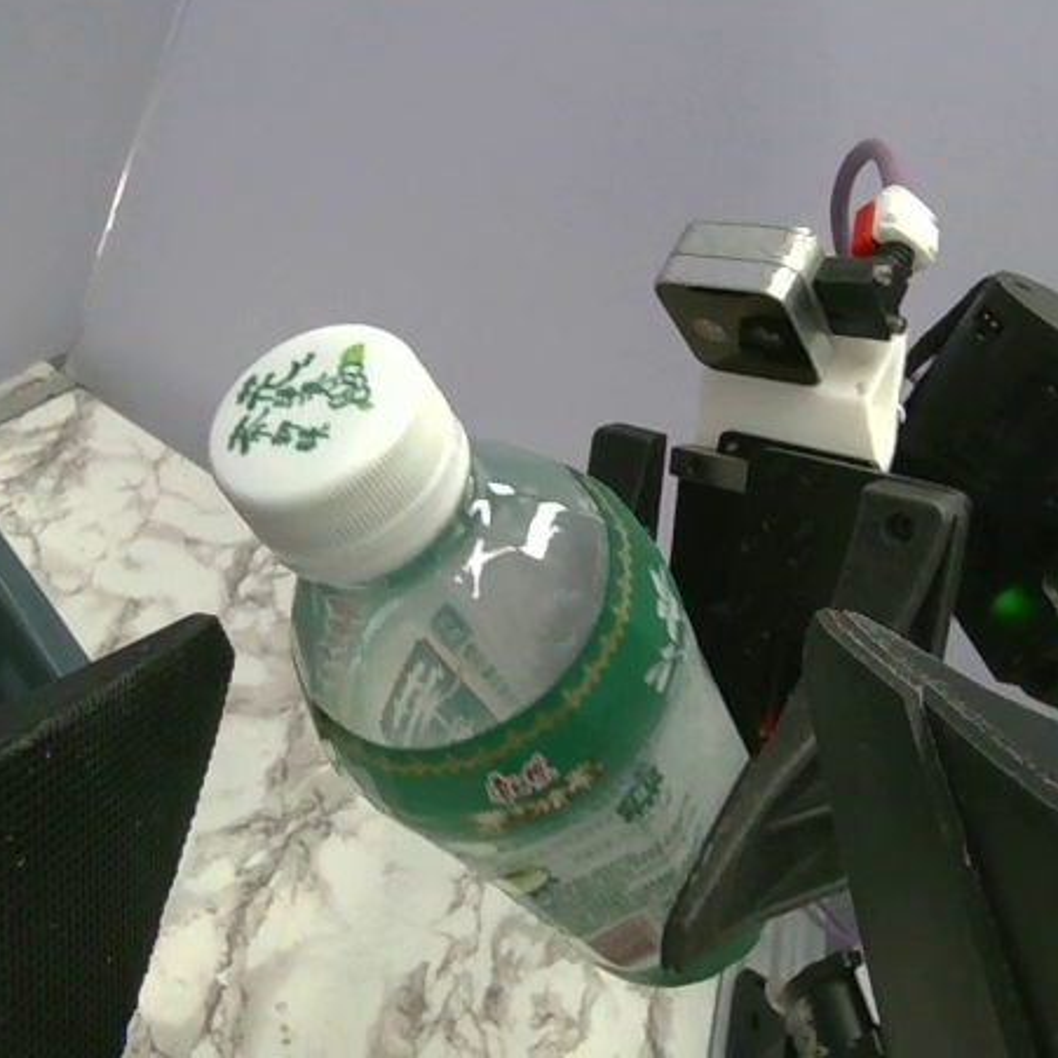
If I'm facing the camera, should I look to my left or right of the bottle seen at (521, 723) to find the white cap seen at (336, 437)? right
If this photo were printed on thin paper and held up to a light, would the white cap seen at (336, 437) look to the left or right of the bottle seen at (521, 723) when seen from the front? left
